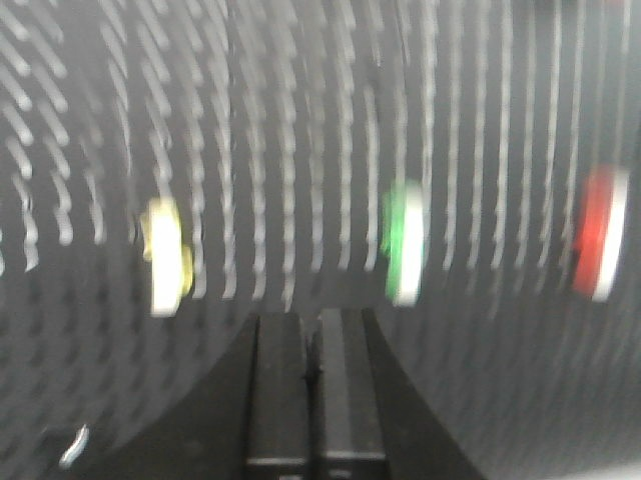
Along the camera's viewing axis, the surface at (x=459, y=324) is 12.2 in out.
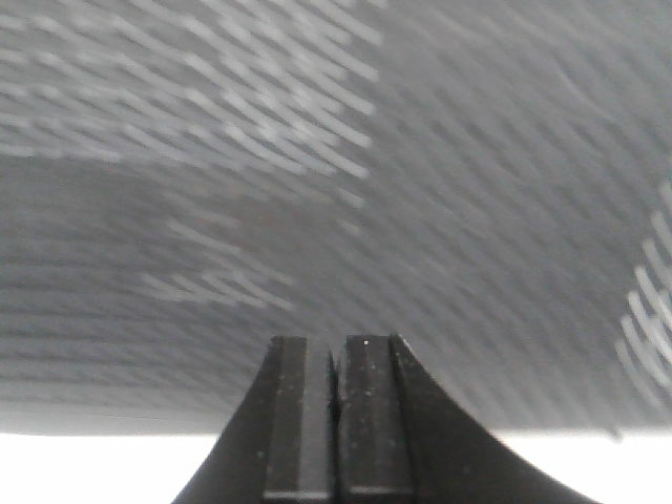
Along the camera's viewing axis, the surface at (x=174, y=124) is 9.9 in out.
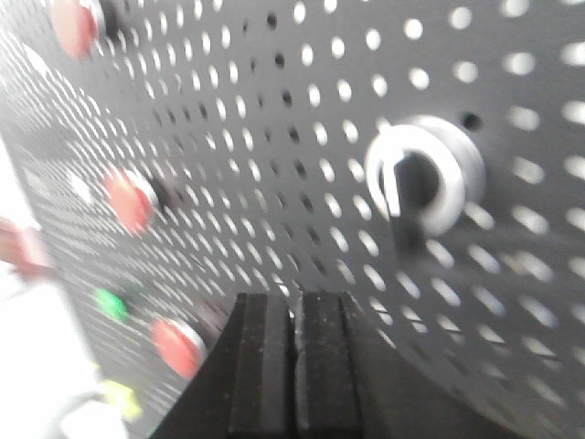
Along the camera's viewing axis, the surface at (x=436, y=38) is 5.9 in out.
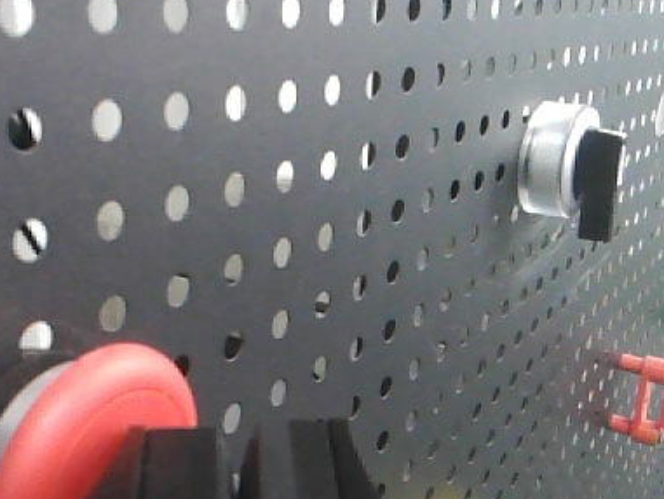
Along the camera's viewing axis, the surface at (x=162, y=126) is 5.5 in out.
